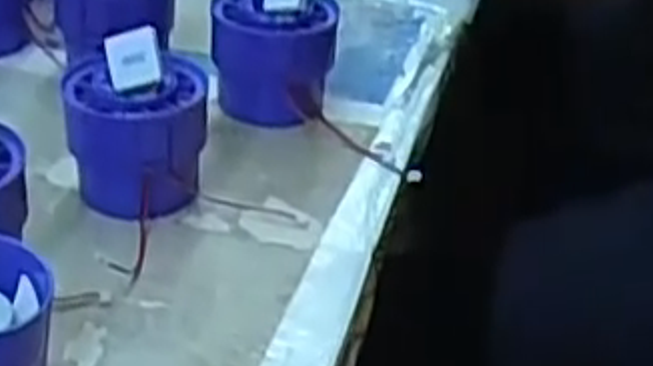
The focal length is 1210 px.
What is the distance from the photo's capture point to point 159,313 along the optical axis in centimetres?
43.1

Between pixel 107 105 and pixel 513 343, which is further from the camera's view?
pixel 513 343

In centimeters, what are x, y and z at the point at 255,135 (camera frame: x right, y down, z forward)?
(-3.1, -2.1, 53.3)

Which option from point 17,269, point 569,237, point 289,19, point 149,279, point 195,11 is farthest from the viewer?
point 569,237

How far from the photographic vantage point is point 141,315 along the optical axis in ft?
1.410

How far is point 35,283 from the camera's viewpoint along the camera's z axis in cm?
39.4

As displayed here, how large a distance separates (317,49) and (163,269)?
0.450 ft

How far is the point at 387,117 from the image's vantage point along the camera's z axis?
21.73 inches

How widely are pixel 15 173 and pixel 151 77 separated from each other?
6.9 centimetres

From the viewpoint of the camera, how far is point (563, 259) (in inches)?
34.28

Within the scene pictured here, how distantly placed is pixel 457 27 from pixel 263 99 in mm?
163

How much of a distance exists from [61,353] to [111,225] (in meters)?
0.077

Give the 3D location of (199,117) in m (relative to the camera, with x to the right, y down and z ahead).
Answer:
(-0.049, -0.025, 0.469)

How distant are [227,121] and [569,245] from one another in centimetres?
40.4

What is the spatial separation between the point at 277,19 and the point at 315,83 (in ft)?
0.108

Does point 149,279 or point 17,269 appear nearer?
point 17,269

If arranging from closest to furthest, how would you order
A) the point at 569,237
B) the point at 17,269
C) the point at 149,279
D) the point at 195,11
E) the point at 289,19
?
the point at 17,269 → the point at 149,279 → the point at 289,19 → the point at 195,11 → the point at 569,237

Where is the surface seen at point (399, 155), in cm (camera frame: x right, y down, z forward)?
(3.1, -1.2, 52.7)

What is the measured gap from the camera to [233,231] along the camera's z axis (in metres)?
0.474

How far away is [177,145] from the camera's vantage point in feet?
1.519

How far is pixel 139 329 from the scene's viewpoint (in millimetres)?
424

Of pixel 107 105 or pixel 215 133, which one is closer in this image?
pixel 107 105

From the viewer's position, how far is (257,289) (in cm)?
44.7
